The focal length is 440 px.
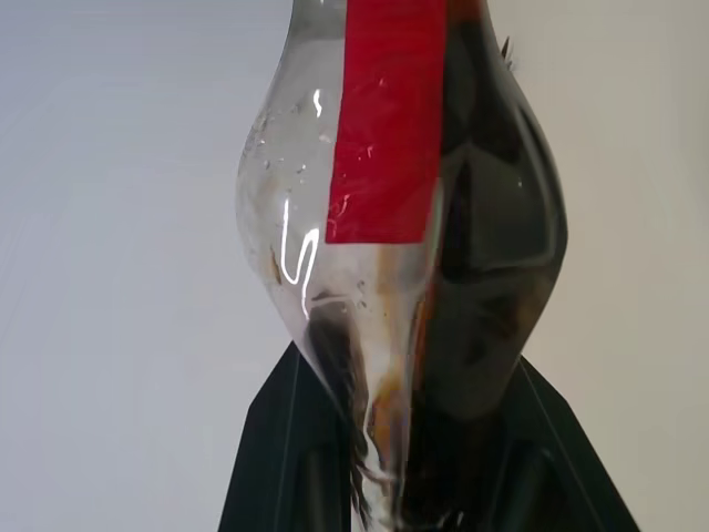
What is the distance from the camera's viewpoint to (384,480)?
6.7 cm

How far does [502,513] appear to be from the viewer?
67 millimetres

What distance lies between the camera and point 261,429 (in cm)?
6.4

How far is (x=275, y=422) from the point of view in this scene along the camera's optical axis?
0.06m

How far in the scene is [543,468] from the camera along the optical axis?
0.211 ft

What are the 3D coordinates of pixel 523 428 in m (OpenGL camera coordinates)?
(0.026, -0.025, -0.067)

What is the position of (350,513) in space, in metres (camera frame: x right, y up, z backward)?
(-0.001, -0.036, -0.064)

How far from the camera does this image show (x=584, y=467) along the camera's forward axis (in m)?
0.06

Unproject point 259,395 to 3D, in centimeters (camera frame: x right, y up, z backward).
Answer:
(-1.5, -2.0, -6.9)

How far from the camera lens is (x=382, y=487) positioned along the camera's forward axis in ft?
0.22

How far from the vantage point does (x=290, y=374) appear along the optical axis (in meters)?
0.07

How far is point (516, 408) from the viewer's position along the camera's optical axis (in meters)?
0.07
